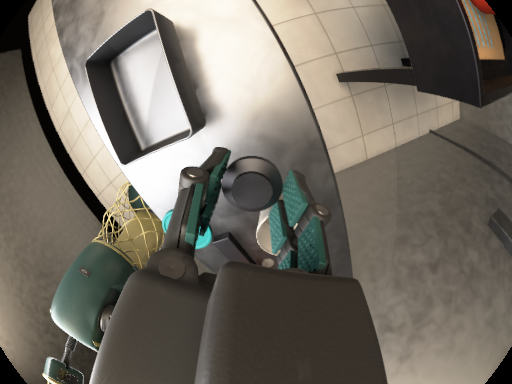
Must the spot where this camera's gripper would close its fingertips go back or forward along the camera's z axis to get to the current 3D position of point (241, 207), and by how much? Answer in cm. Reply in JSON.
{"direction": "forward", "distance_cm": 1.8}

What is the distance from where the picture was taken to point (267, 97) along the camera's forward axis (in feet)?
0.71

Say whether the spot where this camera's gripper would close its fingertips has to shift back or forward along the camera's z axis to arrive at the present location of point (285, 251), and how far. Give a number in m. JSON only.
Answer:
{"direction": "back", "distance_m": 0.020}

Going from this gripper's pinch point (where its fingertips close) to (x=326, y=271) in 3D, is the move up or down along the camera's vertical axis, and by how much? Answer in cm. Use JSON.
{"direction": "down", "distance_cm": 3.0}

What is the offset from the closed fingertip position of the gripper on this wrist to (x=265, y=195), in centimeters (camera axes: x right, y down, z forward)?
(1.1, -0.1, 0.4)

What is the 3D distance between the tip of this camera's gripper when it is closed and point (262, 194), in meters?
0.01

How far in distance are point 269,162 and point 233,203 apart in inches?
1.85

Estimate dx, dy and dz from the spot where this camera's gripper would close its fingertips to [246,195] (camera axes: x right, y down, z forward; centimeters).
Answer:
(-0.3, -0.1, 0.5)

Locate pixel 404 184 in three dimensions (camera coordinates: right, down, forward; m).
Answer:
(0.883, -0.045, 0.816)

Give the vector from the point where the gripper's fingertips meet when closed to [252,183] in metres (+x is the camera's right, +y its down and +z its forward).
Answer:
(0.001, -0.010, -0.001)

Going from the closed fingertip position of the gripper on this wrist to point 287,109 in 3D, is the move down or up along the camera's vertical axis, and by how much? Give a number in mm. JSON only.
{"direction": "up", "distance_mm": 116}

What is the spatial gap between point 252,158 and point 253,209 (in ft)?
0.15

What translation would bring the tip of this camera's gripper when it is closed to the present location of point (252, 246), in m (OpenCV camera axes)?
(-0.003, 0.111, 0.232)

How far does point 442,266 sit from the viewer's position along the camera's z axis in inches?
15.40

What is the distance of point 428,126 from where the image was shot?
96.9 centimetres

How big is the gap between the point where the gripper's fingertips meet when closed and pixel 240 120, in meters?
0.14

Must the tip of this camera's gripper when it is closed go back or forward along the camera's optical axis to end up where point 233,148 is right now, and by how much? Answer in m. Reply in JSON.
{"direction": "forward", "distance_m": 0.121}

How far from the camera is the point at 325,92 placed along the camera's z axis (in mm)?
956

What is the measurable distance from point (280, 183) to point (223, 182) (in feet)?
0.15

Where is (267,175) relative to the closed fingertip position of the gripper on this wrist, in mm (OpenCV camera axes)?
(13, -16, 0)
